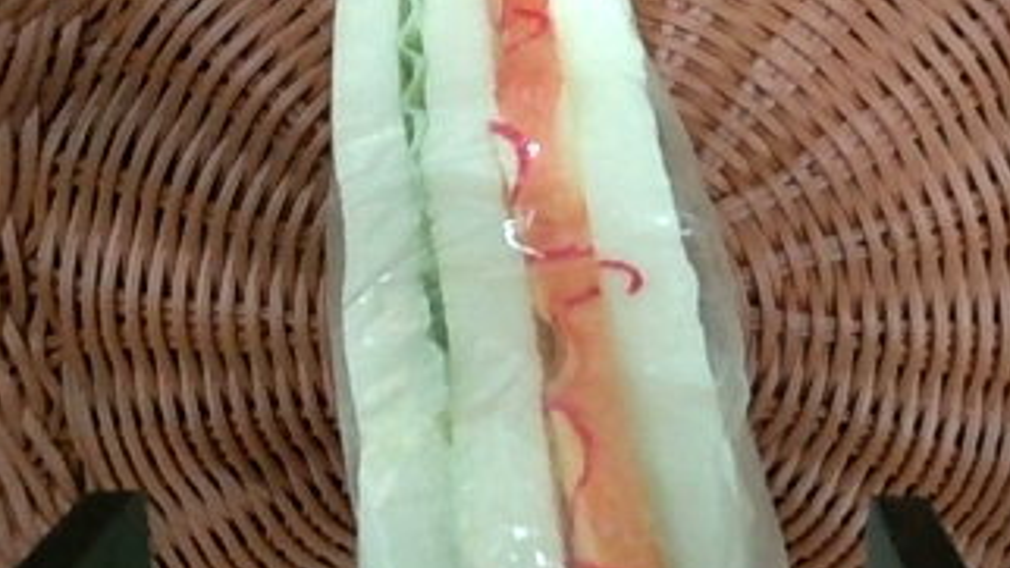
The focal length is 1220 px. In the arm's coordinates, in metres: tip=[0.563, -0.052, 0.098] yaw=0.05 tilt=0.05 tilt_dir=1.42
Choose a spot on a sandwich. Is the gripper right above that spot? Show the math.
Sandwich: at (534, 365)
Where the gripper would land: (517, 515)
Error right in the picture ≈ 0.003 m
Error up in the picture ≈ 0.023 m
Picture right, in the arm's axes = (cos(yaw), sin(yaw)) = (cos(0.05), sin(0.05)) = (0.999, 0.050)
Picture up, in the arm's axes = (-sin(yaw), cos(yaw)) = (-0.050, 0.999)
Move = error right × picture right + error up × picture up = 0.003 × (0.999, 0.050) + 0.023 × (-0.050, 0.999) = (0.002, 0.023) m
Target = tip + move = (0.563, -0.052) + (0.002, 0.023) = (0.565, -0.029) m
Length of the move = √(0.002² + 0.023²) = 0.023 m
Lined up (within 0.02 m)? 0.023 ≥ 0.02, so no
